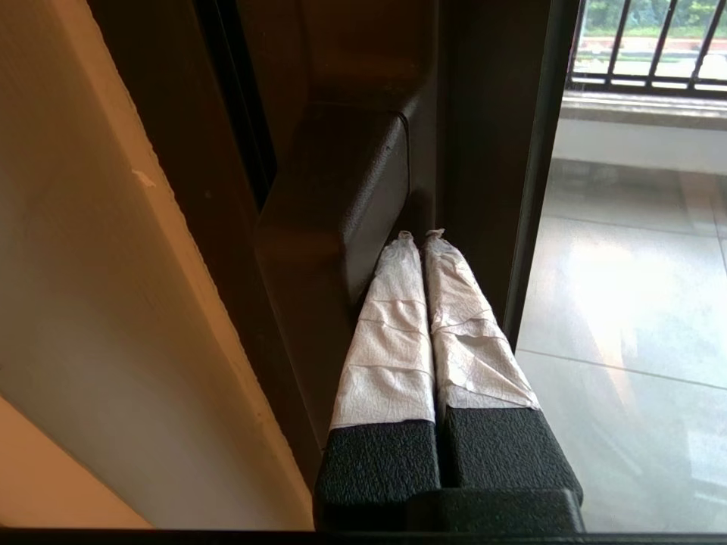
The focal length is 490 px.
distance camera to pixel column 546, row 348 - 1.31 meters
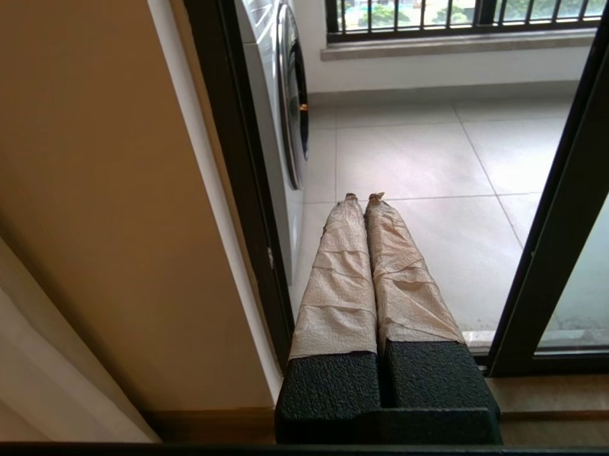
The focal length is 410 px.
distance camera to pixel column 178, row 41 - 0.41 meters
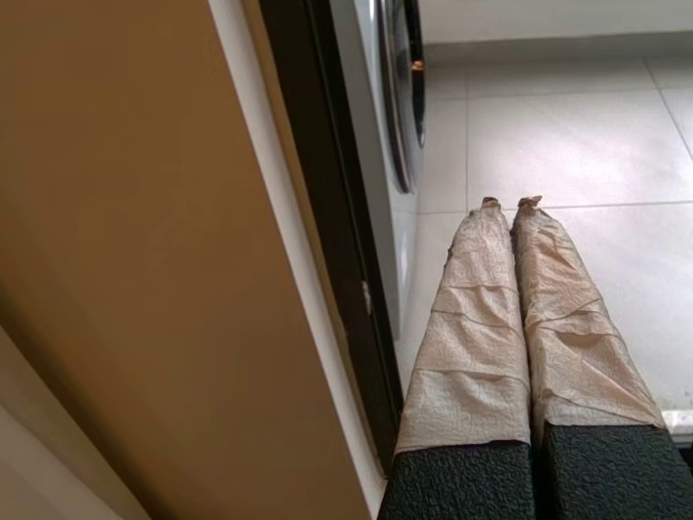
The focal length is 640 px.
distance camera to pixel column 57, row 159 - 0.43 meters
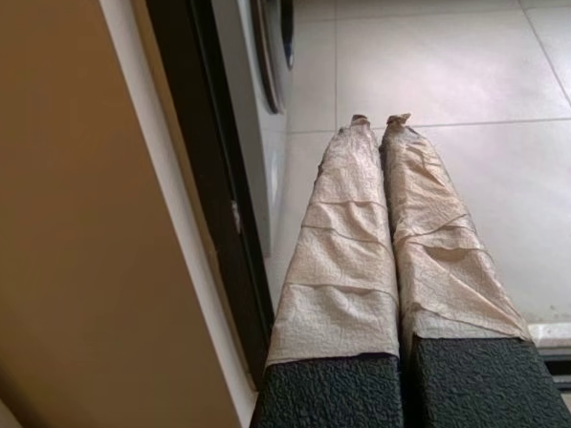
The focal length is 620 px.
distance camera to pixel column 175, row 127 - 0.55 meters
